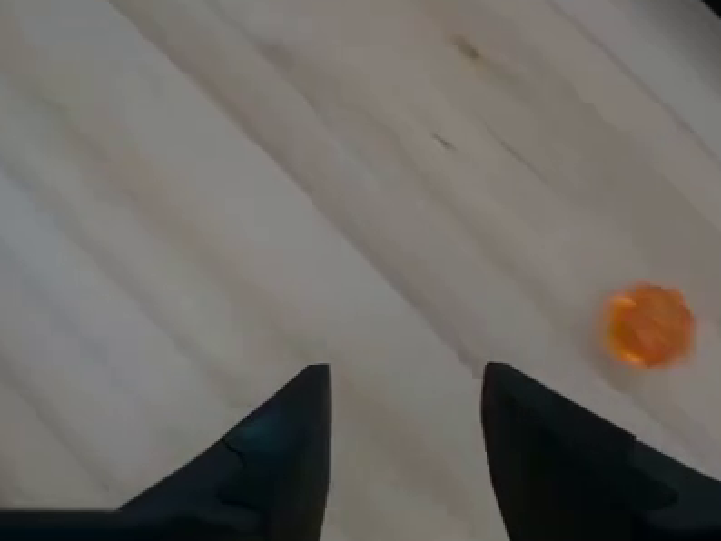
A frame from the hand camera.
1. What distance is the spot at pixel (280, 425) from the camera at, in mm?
78 millimeters
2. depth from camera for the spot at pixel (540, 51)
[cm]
18.5 centimeters
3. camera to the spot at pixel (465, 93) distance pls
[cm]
18.1 centimeters
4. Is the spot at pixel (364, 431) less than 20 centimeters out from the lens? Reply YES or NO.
YES
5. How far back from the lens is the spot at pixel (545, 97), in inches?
7.2 inches
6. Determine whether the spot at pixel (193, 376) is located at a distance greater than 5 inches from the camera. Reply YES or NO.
YES
